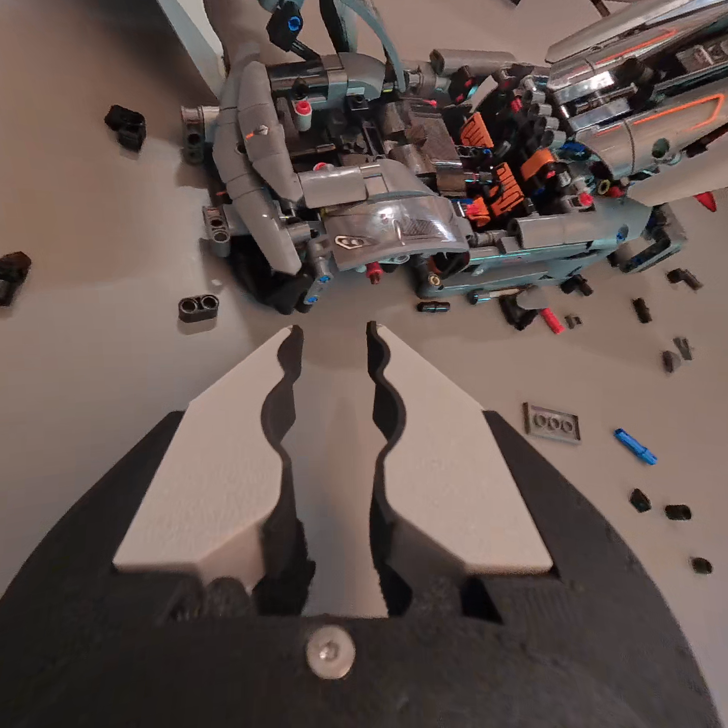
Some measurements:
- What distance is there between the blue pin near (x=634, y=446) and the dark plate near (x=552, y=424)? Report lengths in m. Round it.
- approx. 0.05 m
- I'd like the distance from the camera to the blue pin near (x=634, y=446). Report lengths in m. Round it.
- approx. 0.22 m
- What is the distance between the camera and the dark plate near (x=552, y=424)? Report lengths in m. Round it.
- approx. 0.21 m
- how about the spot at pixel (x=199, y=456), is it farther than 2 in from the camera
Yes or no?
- yes
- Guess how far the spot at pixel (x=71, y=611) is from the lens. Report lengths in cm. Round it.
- approx. 5 cm
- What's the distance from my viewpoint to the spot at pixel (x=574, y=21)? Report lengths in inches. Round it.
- approx. 15 in
